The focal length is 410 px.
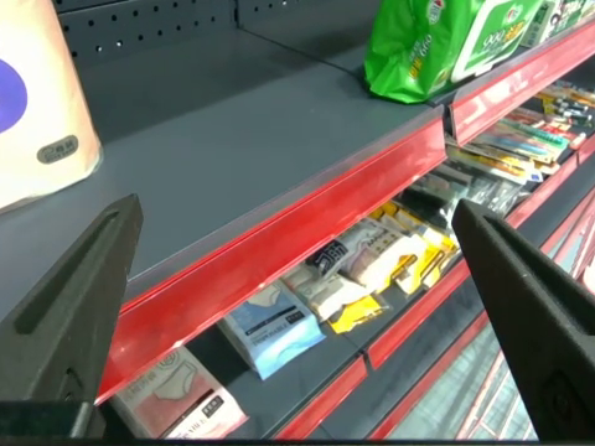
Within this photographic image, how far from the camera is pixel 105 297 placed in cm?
9.6

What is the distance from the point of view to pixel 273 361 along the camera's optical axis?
0.594m

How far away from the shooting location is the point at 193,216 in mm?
248

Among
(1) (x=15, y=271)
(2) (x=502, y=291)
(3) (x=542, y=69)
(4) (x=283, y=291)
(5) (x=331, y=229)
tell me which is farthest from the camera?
(4) (x=283, y=291)

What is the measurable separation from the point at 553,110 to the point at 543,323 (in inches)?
52.35

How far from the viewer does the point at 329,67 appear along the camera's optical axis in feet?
1.400

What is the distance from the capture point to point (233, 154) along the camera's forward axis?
0.988 ft

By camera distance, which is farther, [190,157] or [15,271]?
[190,157]

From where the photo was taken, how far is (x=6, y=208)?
9.67 inches

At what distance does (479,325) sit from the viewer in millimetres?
1150

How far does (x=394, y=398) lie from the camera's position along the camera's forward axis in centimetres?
96.5

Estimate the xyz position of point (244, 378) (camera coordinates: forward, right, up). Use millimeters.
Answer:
(588, -79, -229)

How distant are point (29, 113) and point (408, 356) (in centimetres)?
100.4

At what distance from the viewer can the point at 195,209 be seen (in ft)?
0.830

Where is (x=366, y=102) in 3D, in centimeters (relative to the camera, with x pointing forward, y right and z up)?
(36.7, 6.1, 10.8)

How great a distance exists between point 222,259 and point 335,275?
18.89 inches

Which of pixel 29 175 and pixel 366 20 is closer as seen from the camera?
pixel 29 175

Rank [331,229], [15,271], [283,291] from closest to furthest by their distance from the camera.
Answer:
[15,271]
[331,229]
[283,291]

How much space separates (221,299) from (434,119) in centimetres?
24.3

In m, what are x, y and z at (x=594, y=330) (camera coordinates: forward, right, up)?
(0.084, 0.059, -0.021)

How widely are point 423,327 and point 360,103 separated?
868mm

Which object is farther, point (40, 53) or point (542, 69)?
point (542, 69)

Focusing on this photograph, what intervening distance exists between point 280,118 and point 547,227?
3.888 feet
